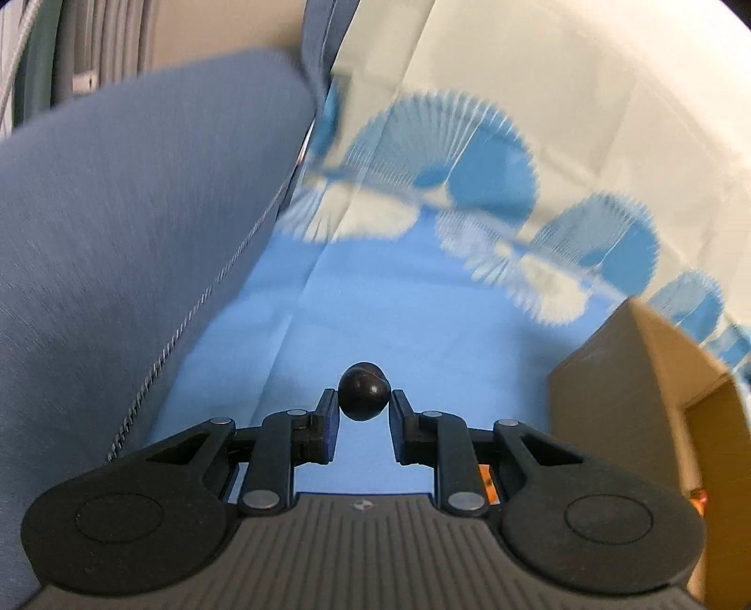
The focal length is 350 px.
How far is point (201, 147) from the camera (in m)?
0.20
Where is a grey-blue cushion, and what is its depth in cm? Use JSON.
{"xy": [140, 211], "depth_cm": 15.0}
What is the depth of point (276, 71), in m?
0.32
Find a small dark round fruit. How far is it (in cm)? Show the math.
Pixel: (364, 392)
Edge pixels: (350, 367), (375, 417)
Span in pixels = sqrt((375 - 350)**2 + (417 - 367)**2) = 56 px
Actual span ~ 2.4 cm
Depth = focal length * actual span / span in pixels = 350 * 2.4 / 56 = 15.0 cm
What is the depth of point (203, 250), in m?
0.22
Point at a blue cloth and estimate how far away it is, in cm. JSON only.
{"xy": [422, 356], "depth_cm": 31.4}
